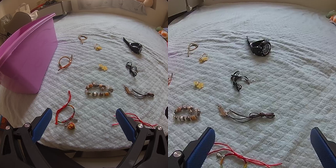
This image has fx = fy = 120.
the surface at (268, 113) distance to camera - 26 cm.
the surface at (243, 24) camera distance - 60 cm.
depth reading for the surface at (234, 100) - 28 cm.
depth of the surface at (171, 34) - 61 cm.
the surface at (211, 11) camera range - 90 cm.
range the surface at (268, 113) to the surface at (243, 24) - 53 cm.
the surface at (250, 29) z-depth - 56 cm.
estimated depth of the surface at (198, 136) - 22 cm.
